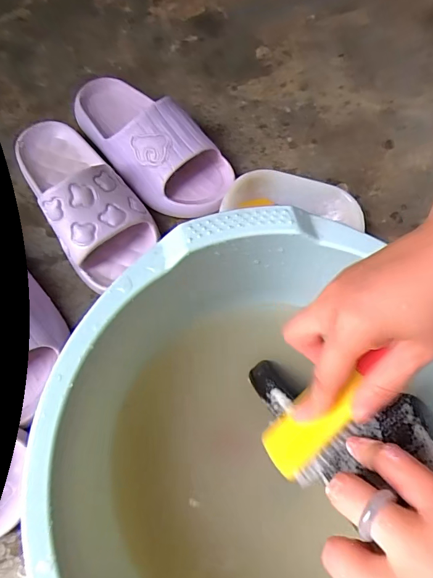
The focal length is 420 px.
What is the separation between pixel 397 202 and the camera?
52.6cm

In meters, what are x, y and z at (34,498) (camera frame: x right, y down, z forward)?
(-0.116, 0.133, 0.264)

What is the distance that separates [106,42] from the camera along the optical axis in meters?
0.618

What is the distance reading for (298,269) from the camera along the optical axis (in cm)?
37.7

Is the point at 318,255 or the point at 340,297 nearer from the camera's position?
the point at 340,297

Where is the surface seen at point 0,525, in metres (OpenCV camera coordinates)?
(-0.190, 0.208, 0.366)

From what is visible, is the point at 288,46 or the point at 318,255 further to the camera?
the point at 288,46

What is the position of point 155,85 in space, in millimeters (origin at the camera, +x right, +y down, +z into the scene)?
(-87, -290, 593)

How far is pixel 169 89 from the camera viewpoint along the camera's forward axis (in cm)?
58.9

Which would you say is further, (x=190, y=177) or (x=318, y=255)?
(x=190, y=177)

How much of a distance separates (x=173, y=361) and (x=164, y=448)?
7.9cm

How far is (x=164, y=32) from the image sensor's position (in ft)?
2.084

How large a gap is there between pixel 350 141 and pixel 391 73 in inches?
5.49

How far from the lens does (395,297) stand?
0.723 ft

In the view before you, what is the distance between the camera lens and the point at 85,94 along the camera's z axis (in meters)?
0.560

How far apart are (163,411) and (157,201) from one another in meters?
0.247

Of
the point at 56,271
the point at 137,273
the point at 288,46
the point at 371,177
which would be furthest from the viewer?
the point at 288,46

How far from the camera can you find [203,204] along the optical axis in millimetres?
500

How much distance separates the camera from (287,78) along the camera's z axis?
1.980ft

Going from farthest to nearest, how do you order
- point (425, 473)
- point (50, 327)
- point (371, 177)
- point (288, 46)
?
point (288, 46) → point (371, 177) → point (50, 327) → point (425, 473)

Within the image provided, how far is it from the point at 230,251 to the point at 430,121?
417 mm

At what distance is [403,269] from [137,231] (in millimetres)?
328

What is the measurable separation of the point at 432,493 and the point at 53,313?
0.384 meters
